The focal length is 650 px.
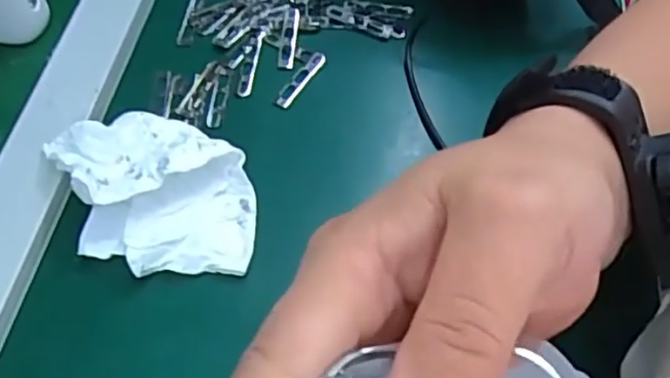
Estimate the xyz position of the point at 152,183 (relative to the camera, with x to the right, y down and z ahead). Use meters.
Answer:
(-0.088, -0.003, 0.312)

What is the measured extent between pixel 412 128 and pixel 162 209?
0.466ft

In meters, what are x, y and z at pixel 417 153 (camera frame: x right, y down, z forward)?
(0.044, -0.019, 0.348)

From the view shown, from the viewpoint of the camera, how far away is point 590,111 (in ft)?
0.626

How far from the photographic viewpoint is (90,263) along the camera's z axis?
0.306 metres

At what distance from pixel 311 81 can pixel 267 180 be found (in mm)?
76

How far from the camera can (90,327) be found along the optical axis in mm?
285

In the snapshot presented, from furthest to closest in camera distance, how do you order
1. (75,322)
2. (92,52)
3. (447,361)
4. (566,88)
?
(92,52)
(75,322)
(566,88)
(447,361)

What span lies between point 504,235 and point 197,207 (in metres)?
0.221

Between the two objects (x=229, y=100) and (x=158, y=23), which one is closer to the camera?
(x=229, y=100)

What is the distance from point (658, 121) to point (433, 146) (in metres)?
0.115

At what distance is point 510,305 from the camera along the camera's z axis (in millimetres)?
129

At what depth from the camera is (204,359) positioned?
0.281m

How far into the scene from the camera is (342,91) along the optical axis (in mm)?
376

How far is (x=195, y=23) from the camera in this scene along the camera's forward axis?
0.402 m

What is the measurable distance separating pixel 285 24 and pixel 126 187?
0.151m

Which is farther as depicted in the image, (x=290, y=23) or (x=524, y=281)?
(x=290, y=23)

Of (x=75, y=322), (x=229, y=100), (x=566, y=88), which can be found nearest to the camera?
(x=566, y=88)

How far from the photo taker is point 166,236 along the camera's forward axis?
31.3 centimetres

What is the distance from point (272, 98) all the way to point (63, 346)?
0.172 meters

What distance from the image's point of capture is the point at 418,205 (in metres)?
0.149

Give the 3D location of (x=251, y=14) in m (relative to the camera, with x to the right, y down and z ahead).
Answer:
(-0.052, -0.109, 0.403)

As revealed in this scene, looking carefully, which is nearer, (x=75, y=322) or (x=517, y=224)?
(x=517, y=224)
